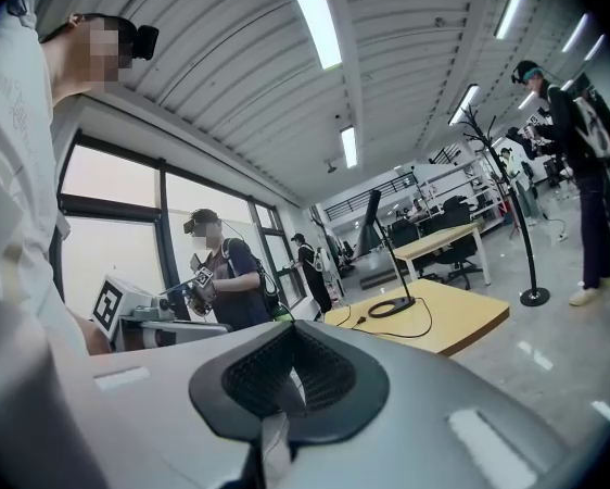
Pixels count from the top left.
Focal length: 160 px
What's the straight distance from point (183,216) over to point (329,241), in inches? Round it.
about 150 inches

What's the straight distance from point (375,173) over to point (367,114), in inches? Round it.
about 83 inches

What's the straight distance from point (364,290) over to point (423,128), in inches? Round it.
about 156 inches

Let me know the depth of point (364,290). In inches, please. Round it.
about 139 inches

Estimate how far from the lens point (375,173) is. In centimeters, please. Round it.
about 407 centimeters

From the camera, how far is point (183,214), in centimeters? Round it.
about 148 centimeters

